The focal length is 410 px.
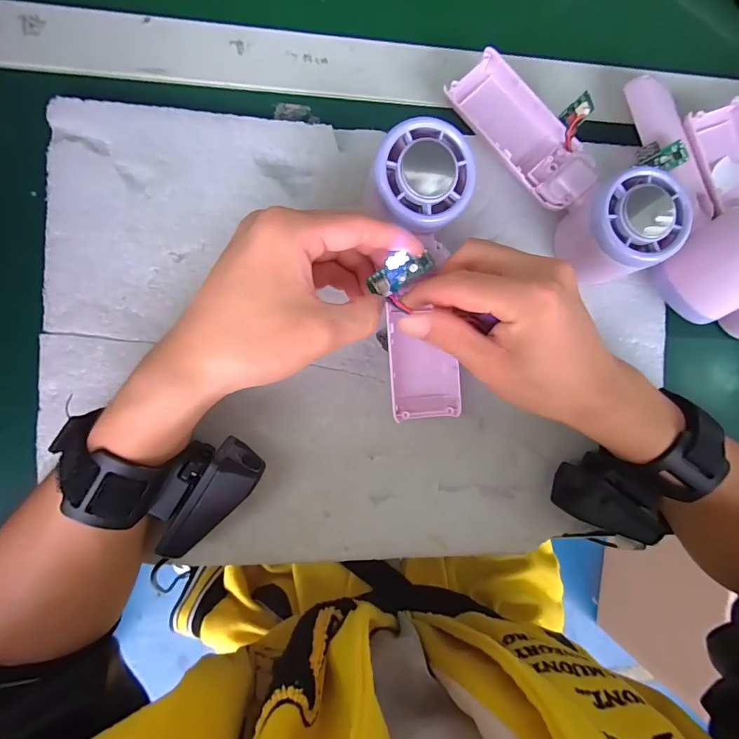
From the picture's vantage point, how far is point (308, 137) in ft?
0.878

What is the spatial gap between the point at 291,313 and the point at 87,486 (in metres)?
0.119

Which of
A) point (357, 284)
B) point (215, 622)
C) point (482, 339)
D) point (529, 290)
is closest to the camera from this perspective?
point (529, 290)

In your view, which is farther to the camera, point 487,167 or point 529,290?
point 487,167

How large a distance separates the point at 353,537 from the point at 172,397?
0.491ft

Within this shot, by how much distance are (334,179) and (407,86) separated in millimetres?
84

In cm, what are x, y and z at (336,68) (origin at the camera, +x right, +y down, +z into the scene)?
(-2.2, -20.2, 27.8)

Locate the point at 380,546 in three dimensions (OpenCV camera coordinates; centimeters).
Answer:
(0.7, 11.6, 27.1)

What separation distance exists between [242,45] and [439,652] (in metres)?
0.421

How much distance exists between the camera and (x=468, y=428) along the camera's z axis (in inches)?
10.96

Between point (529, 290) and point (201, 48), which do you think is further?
point (201, 48)

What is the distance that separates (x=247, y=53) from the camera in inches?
10.71

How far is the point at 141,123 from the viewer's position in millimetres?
254

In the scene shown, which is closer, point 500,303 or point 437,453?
point 500,303

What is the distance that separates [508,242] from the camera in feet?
0.938

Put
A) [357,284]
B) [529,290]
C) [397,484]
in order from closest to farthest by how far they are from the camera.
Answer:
[529,290] → [357,284] → [397,484]

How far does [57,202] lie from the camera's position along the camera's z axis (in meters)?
0.248

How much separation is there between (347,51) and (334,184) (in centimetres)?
9.3

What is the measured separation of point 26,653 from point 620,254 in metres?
0.372

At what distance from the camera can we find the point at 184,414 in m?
0.190

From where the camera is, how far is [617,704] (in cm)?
22.5

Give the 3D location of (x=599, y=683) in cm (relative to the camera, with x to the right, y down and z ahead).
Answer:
(13.1, 17.9, 23.6)

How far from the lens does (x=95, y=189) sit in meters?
0.249
